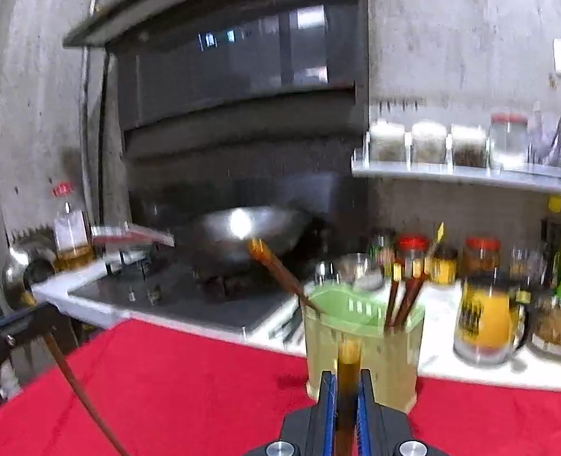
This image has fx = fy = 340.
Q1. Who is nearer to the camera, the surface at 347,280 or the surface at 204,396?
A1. The surface at 204,396

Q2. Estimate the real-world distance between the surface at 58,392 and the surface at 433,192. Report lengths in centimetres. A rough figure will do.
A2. 91 centimetres

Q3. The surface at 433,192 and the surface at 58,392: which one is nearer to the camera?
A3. The surface at 58,392

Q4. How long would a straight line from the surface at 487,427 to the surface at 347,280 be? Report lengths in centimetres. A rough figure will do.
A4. 49 centimetres

